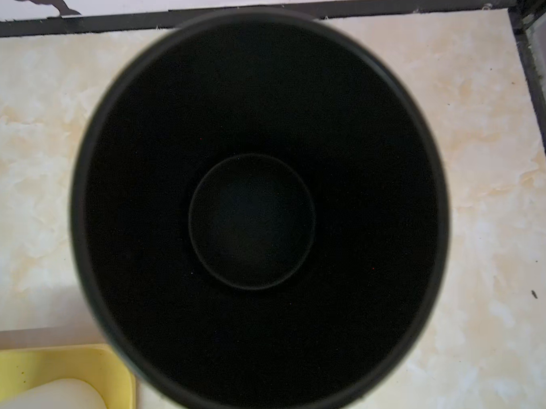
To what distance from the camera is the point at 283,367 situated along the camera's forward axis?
0.070 metres

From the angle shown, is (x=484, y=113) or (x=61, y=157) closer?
(x=61, y=157)

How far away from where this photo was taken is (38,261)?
244mm

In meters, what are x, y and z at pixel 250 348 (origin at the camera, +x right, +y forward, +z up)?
(-0.007, 0.083, -0.042)

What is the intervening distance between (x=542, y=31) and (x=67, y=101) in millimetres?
566

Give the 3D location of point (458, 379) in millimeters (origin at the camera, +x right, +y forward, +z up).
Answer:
(161, 243, -143)

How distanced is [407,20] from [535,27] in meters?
0.179

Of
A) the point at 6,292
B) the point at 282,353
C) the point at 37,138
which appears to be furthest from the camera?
the point at 37,138

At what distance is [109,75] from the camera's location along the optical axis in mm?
285

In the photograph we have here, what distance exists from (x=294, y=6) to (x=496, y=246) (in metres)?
0.326

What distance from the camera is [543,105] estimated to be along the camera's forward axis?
13.42 inches

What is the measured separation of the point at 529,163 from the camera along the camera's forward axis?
0.932ft

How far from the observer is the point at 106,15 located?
31.9 cm

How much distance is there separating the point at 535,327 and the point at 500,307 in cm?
3.2

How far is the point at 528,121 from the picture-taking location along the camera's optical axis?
293 millimetres

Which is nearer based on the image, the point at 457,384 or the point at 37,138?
the point at 457,384

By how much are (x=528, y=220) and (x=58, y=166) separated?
0.466 m

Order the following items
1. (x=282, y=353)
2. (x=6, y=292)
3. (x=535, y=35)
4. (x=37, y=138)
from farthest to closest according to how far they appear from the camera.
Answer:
(x=535, y=35), (x=37, y=138), (x=6, y=292), (x=282, y=353)

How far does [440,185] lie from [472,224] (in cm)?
25.9

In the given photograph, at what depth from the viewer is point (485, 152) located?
0.285 meters

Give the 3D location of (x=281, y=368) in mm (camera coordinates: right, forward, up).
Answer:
(2, 70, -40)

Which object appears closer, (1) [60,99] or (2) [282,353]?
(2) [282,353]

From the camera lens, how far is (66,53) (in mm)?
288
